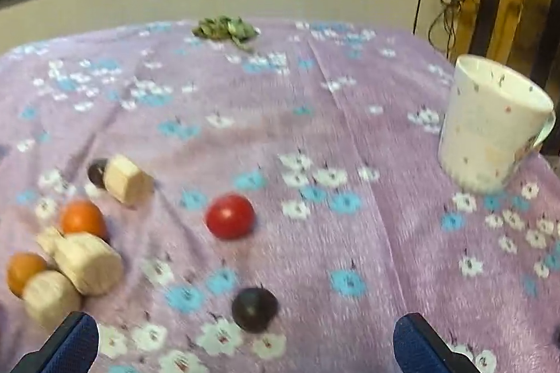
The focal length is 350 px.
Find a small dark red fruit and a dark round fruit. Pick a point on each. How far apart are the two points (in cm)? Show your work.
Small dark red fruit: at (232, 216), depth ≈ 22.7 cm
Dark round fruit: at (253, 309), depth ≈ 18.5 cm
Gap across the image ≈ 5.1 cm
Depth gap = 22.7 - 18.5 = 4.2 cm
Straight-line distance = sqrt(gap across the image^2 + depth gap^2) = sqrt(5.1^2 + 4.2^2) = 6.6 cm
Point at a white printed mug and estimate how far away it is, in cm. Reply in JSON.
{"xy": [499, 115], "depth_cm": 21.4}
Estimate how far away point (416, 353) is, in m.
0.089
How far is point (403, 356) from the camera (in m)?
0.097
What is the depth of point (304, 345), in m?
0.185
